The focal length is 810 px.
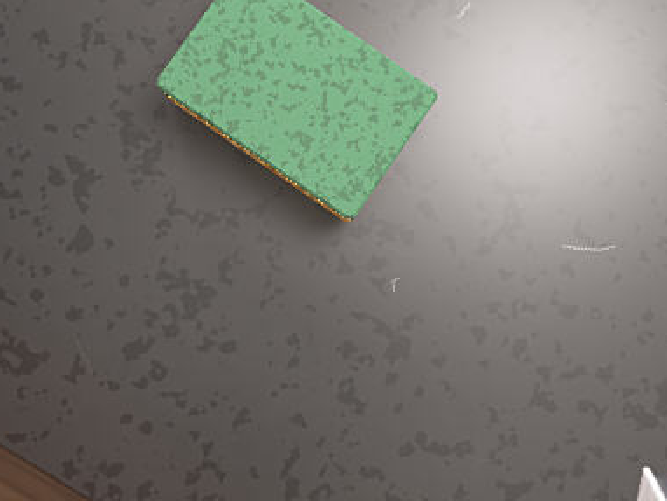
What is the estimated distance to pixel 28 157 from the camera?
33.0cm

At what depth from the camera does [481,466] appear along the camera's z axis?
33.3 cm

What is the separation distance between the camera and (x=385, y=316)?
332 millimetres

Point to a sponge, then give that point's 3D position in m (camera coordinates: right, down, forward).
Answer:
(295, 91), at (-0.014, -0.060, 0.300)

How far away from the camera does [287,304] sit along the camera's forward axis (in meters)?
0.332

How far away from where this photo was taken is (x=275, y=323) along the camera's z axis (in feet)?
1.088

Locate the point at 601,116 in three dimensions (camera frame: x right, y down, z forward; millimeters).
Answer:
(111, -56, 334)

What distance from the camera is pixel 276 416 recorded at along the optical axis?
13.06 inches

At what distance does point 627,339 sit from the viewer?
0.334 meters

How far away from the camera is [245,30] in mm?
300

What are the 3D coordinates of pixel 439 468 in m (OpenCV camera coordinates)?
(0.042, 0.087, 0.333)
